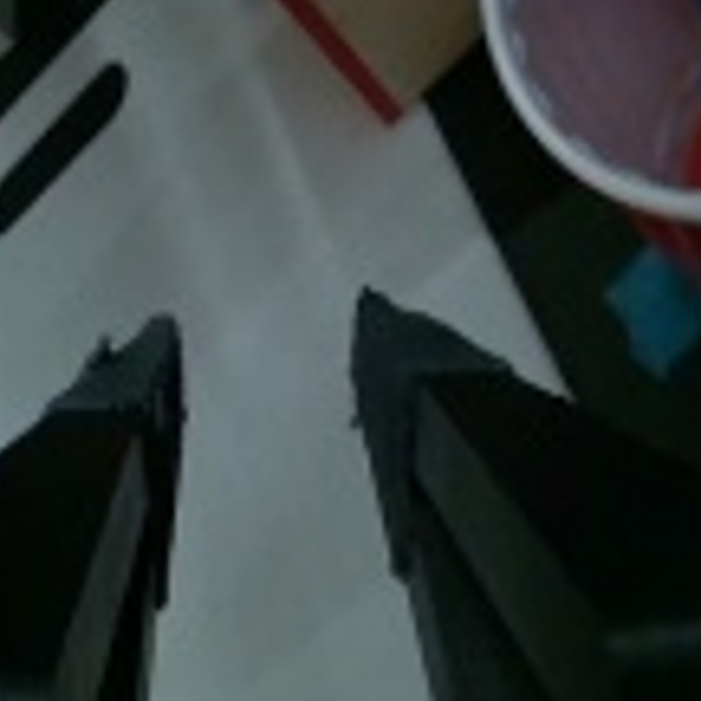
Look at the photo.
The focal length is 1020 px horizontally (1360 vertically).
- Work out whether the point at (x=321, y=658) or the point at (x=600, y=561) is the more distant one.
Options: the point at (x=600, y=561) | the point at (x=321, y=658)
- the point at (x=321, y=658)
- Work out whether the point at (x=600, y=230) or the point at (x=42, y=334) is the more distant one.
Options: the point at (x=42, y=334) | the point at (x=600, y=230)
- the point at (x=42, y=334)
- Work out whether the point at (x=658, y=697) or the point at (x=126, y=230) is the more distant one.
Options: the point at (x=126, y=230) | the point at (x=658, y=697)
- the point at (x=126, y=230)
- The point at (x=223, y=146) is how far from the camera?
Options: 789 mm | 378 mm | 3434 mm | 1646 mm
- 378 mm
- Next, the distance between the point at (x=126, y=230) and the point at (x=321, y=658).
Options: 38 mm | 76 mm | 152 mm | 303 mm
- 152 mm
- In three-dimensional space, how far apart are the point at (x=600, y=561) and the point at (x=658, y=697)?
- 11 mm
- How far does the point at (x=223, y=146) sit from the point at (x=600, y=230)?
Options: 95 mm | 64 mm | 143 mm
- 143 mm
